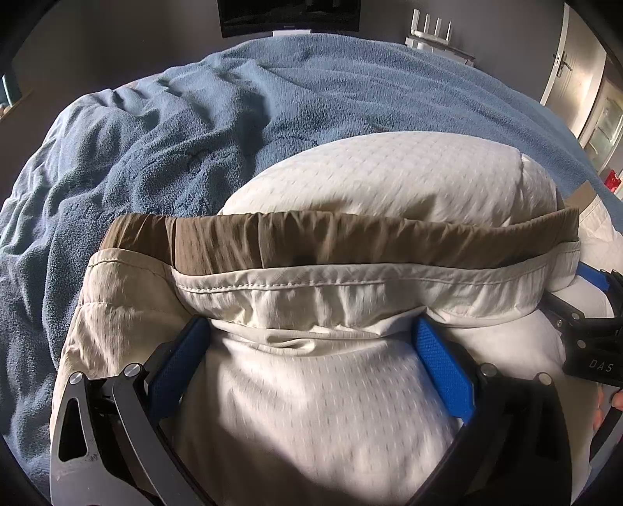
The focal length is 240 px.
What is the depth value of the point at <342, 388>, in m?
The depth is 0.082 m.
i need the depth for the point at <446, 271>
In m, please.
About 0.089 m.
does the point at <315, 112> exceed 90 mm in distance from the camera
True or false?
True
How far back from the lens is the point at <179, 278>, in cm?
That's 9.9 cm.
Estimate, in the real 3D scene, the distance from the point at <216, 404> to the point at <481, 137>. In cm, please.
The distance is about 36.8 cm.
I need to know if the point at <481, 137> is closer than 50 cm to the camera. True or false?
True
